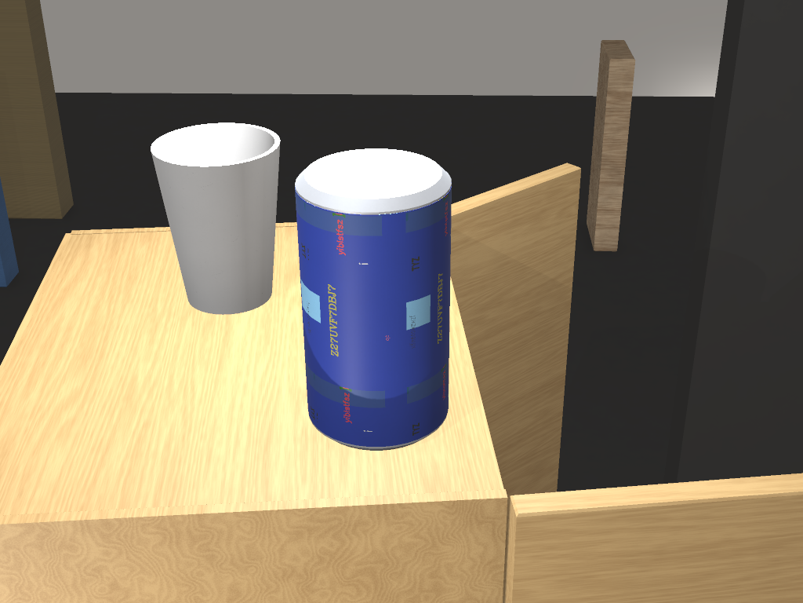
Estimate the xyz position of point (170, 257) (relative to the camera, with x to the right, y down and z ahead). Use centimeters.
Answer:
(-14.2, -2.7, 65.9)

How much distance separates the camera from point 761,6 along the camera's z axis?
176.0 centimetres

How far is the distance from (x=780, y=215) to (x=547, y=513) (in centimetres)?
163.3

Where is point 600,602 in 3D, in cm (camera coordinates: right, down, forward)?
(8.7, 13.2, 46.9)

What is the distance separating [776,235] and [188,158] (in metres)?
1.574

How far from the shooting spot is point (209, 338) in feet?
1.875

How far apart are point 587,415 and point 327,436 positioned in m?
2.322

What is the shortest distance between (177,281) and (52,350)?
0.308 ft

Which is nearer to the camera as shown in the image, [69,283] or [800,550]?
[800,550]

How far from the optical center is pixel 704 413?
2.139 metres

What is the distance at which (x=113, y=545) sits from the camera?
1.465 ft

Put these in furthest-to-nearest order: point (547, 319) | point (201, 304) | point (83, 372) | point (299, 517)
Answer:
point (547, 319) → point (201, 304) → point (83, 372) → point (299, 517)

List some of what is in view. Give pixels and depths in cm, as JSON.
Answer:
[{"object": "cup", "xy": [221, 211], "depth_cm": 55.7}]

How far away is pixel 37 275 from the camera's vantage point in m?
3.472

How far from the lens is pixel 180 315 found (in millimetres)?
594

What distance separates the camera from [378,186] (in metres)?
0.435

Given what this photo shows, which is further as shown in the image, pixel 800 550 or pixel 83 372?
pixel 83 372

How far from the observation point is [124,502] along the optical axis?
0.450 metres
